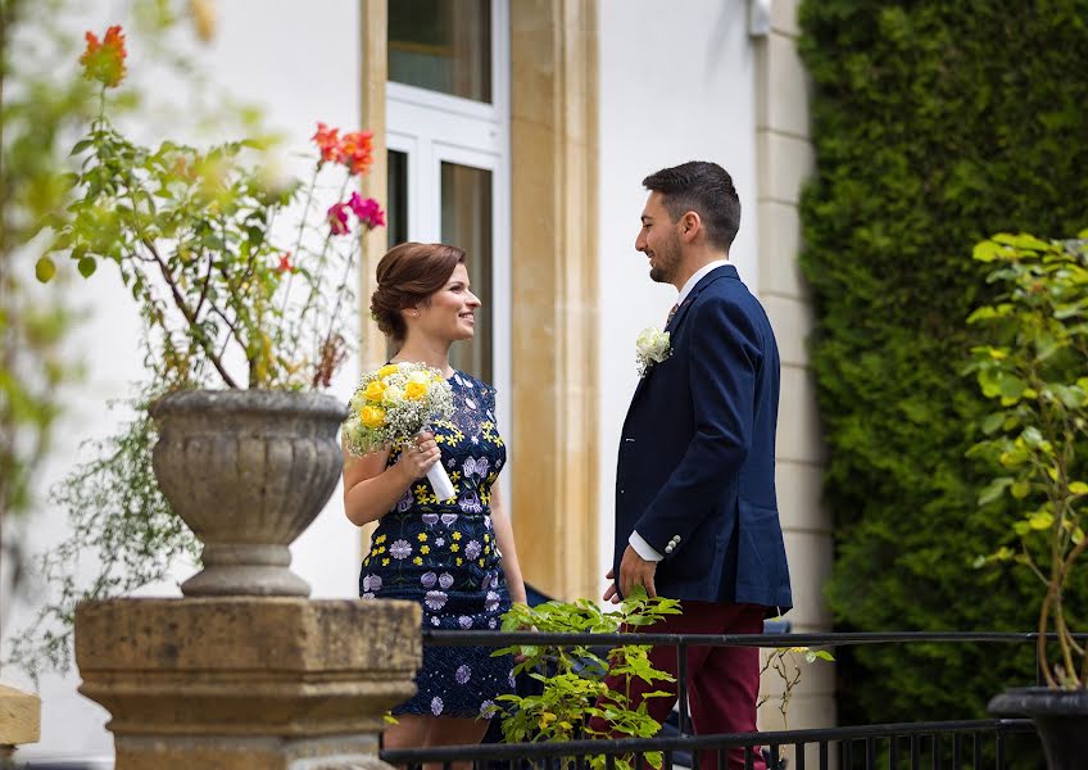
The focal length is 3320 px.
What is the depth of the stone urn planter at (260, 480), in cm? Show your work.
Edge pixels: (248, 389), (248, 596)
Physical size ≈ 31.3 cm
Size in the image = 596 - 389 = 207 px
Depth = focal length * physical size / size in the image = 3320 * 31.3 / 207 = 502.0 cm
